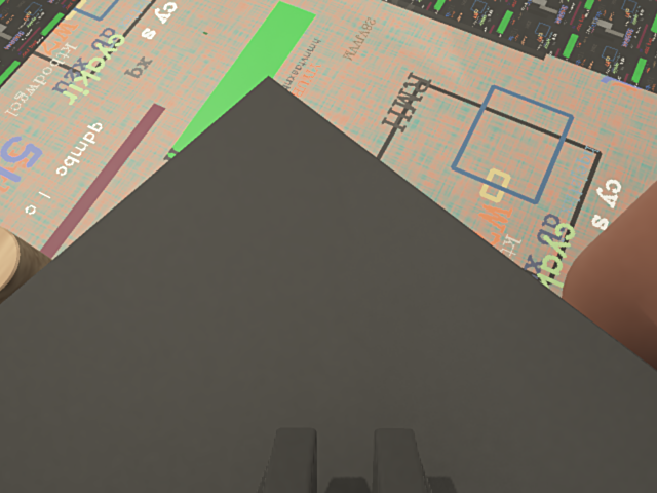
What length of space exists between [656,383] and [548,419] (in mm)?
32

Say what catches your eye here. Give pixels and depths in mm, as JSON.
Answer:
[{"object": "box", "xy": [303, 334], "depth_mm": 154}]

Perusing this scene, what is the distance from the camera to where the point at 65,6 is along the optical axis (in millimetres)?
1505

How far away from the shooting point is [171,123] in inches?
11.03

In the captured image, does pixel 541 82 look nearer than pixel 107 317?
No

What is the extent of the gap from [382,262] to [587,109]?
0.18 m

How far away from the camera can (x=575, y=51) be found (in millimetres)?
1361

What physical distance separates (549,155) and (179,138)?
0.614ft

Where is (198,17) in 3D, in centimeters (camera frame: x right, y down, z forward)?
(-7.3, -12.9, 30.6)

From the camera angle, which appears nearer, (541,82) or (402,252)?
(402,252)

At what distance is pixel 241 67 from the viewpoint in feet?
0.96

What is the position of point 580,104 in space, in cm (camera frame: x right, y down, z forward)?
(13.1, -7.4, 27.2)

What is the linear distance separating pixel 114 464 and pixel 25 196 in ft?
0.57

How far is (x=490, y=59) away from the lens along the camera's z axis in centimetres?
28.5

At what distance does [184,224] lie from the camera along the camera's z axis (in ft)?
0.56

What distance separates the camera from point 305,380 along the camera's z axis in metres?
0.15

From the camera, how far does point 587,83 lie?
276 millimetres
